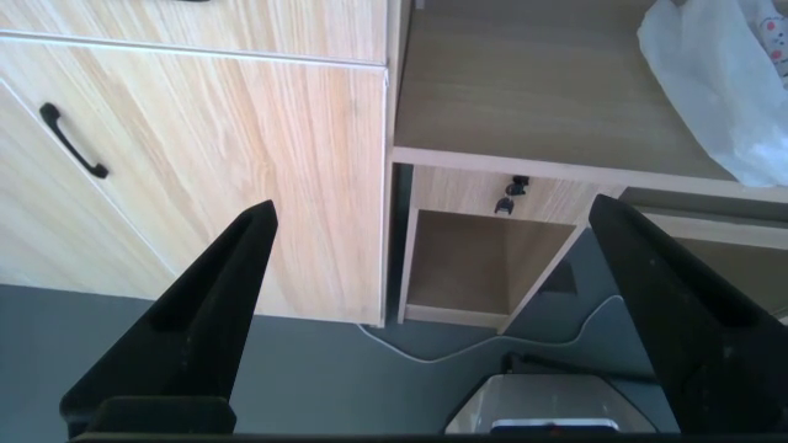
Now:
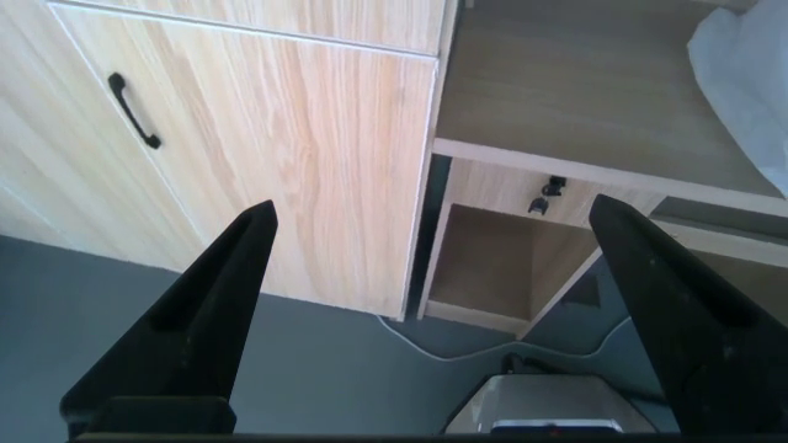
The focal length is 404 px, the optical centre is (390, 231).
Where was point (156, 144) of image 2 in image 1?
[104, 173]
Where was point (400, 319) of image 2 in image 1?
[381, 325]
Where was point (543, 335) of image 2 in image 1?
[523, 327]
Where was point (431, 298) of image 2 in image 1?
[409, 302]
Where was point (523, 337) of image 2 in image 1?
[505, 331]
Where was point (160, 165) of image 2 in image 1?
[111, 194]
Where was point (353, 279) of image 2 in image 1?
[328, 292]
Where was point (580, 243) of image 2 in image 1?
[550, 237]
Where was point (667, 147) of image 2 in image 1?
[624, 137]
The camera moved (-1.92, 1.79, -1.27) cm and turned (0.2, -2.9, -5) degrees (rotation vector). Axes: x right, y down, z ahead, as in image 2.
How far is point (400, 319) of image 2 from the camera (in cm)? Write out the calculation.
In image 1: (381, 325)
Lens distortion: small
Without the rotation = (381, 325) rotated by (-0.2, 2.9, 5) degrees = (393, 326)
Shift in x = 393 - 400 = -7 px, too small to triangulate
Estimated depth: about 108.6 cm
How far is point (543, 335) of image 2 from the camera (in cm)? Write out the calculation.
In image 1: (523, 327)
Lens distortion: small
Without the rotation = (523, 327) rotated by (-0.2, 2.9, 5) degrees = (537, 343)
Shift in y = 343 - 335 = 8 px, too small to triangulate
Estimated depth: about 111.3 cm
